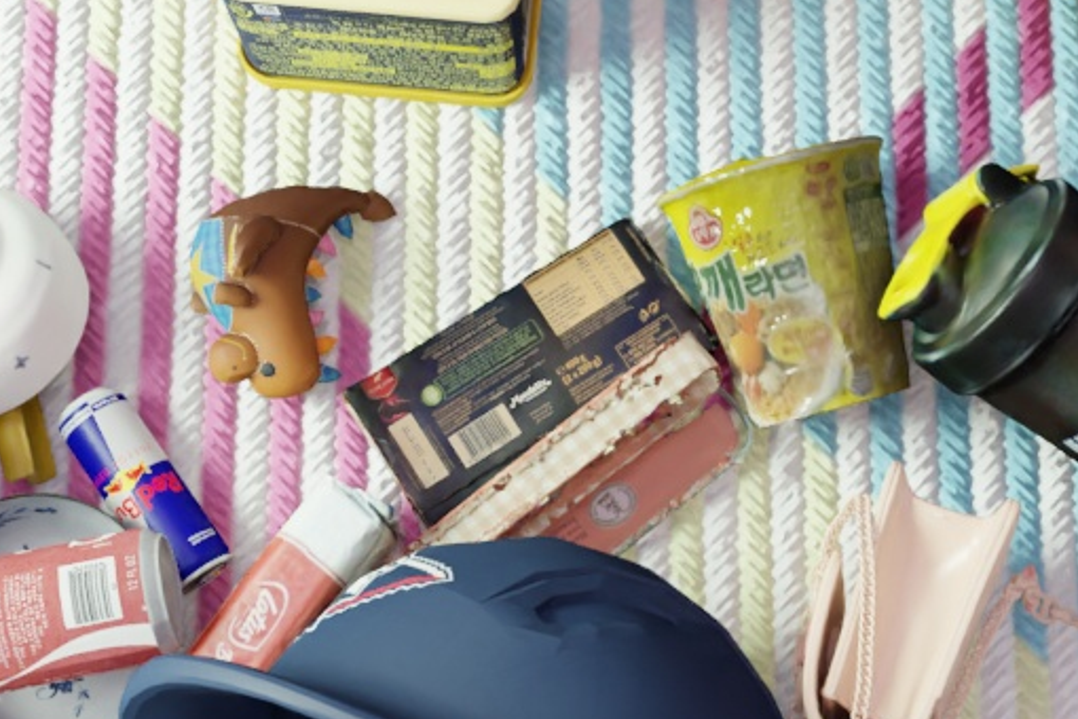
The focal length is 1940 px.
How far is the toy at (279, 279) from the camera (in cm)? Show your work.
Endpoints: (291, 186), (291, 397)
True size ~ 9.3 cm
Apparent size = 397 - 186 = 211 px
Depth = focal length * true size / apparent size = 1940 * 9.3 / 211 = 85.5 cm
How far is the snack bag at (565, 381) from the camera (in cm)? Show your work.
Endpoints: (406, 498), (706, 324)
True size ~ 15.2 cm
Apparent size = sqrt((706 - 406)**2 + (498 - 324)**2) = 347 px
Depth = focal length * true size / apparent size = 1940 * 15.2 / 347 = 85.0 cm
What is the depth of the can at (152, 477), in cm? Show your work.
Endpoints: (78, 396), (204, 581)
True size ~ 9.7 cm
Apparent size = sqrt((204 - 78)**2 + (581 - 396)**2) = 224 px
Depth = focal length * true size / apparent size = 1940 * 9.7 / 224 = 84.0 cm
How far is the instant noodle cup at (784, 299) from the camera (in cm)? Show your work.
Endpoints: (767, 156), (826, 412)
True size ~ 11.2 cm
Apparent size = sqrt((826 - 767)**2 + (412 - 156)**2) = 263 px
Depth = focal length * true size / apparent size = 1940 * 11.2 / 263 = 82.6 cm
